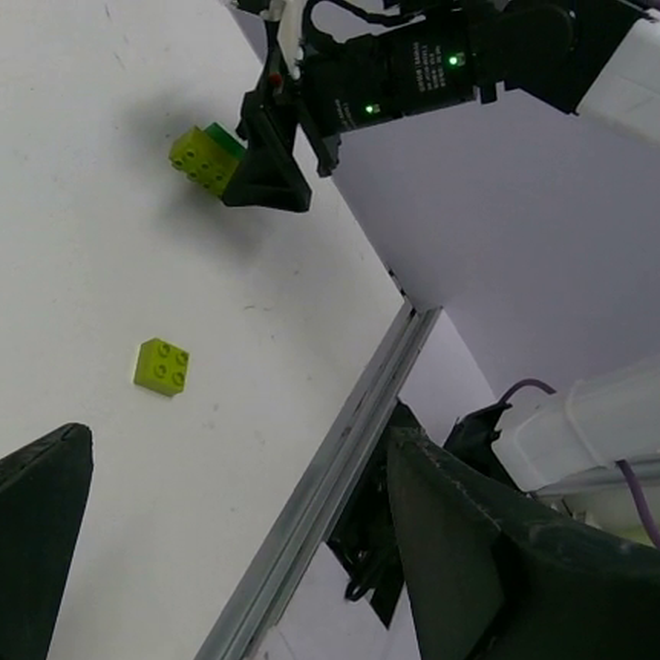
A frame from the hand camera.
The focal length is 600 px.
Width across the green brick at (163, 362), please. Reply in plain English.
Around 0.034 m across.
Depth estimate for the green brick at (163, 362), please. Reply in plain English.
Its depth is about 0.433 m.
